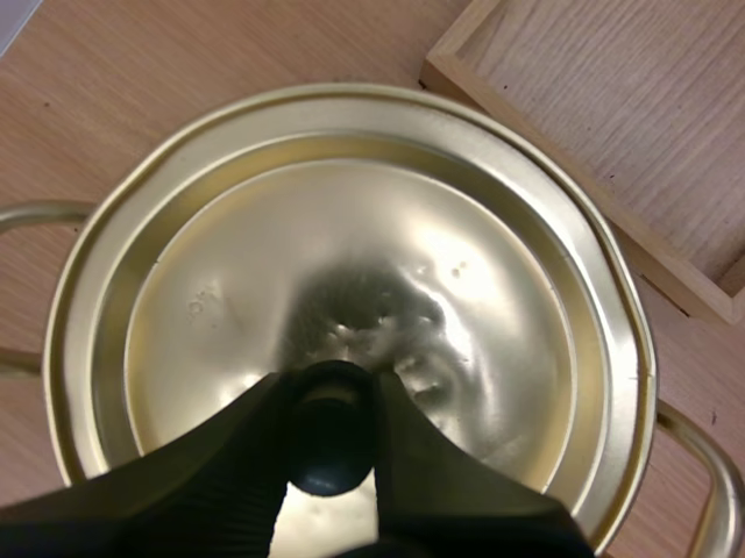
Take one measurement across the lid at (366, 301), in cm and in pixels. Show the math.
Real size: about 16.3 cm
Opposite edges: (67, 263), (648, 337)
Size in the image = sqrt((648 - 67)^2 + (337 - 263)^2) = 586 px
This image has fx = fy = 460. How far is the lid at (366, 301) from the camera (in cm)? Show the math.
Depth = focal length * real size / size in the image = 460 * 16.3 / 586 = 12.8 cm
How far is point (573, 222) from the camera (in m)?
0.12
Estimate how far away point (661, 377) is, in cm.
20.3
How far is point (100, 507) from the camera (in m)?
0.06
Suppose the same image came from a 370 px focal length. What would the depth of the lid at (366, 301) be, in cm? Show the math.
Depth = focal length * real size / size in the image = 370 * 16.3 / 586 = 10.3 cm
